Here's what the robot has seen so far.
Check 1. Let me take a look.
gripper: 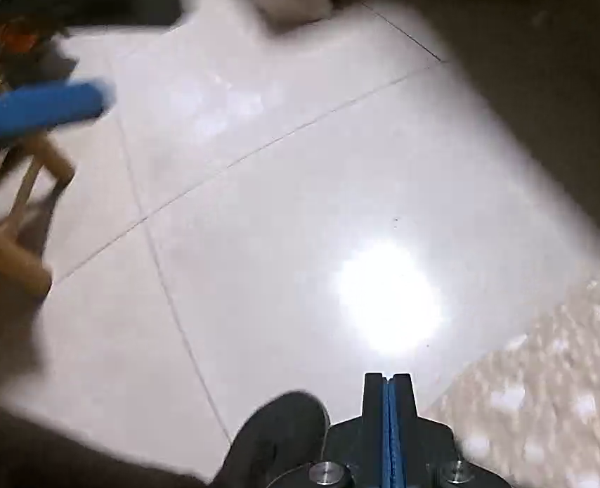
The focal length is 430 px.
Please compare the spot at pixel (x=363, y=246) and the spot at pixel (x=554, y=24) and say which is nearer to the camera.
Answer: spot at pixel (x=363, y=246)
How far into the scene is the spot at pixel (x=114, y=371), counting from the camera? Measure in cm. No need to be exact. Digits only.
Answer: 61
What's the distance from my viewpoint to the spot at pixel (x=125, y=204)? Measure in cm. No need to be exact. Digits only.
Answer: 76
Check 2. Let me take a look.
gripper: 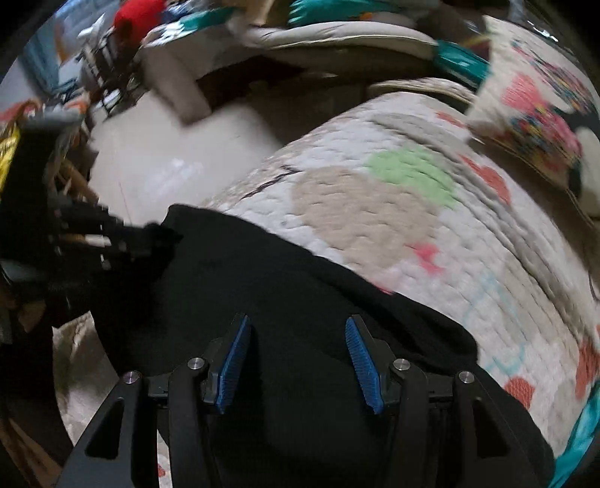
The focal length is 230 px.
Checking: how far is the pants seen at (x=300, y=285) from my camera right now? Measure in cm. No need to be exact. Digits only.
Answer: 15
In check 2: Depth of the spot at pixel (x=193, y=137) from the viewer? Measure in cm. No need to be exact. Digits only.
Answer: 82
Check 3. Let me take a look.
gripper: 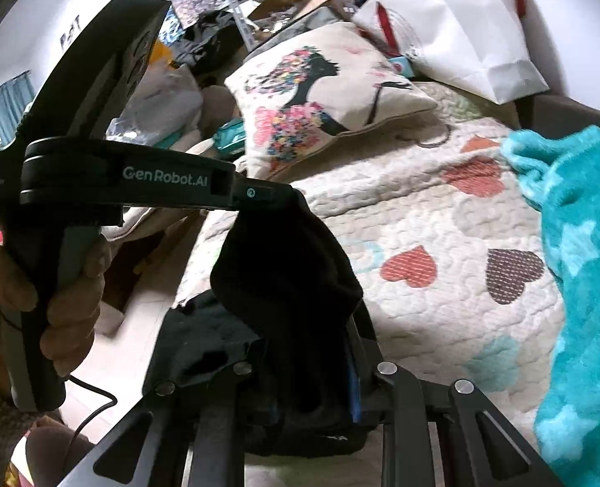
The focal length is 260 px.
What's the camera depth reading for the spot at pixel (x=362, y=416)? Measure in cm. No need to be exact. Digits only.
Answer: 6
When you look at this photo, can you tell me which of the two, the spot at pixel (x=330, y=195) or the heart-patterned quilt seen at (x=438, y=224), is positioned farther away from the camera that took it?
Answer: spot at pixel (x=330, y=195)
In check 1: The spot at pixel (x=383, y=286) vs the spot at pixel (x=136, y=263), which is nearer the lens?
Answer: spot at pixel (x=383, y=286)
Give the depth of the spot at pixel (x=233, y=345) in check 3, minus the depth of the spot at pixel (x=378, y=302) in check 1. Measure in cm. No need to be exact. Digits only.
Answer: -32
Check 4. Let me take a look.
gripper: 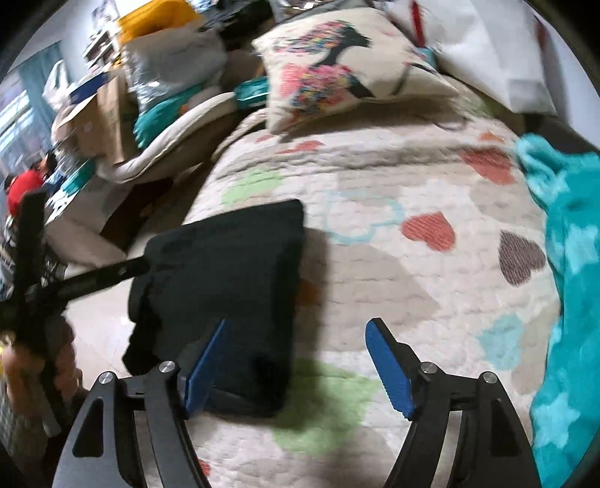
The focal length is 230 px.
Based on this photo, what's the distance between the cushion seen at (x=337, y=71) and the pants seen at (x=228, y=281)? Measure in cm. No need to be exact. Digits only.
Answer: 40
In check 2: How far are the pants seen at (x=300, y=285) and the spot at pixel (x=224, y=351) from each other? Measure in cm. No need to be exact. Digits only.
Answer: 8
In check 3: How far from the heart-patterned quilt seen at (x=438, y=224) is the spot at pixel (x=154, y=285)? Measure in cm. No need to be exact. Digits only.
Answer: 122
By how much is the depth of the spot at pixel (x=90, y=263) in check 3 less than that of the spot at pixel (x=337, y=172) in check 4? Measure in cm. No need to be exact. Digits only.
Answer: 23
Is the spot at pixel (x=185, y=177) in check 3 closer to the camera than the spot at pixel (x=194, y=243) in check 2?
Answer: Yes.
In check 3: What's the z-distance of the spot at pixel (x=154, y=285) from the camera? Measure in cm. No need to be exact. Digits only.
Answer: 110
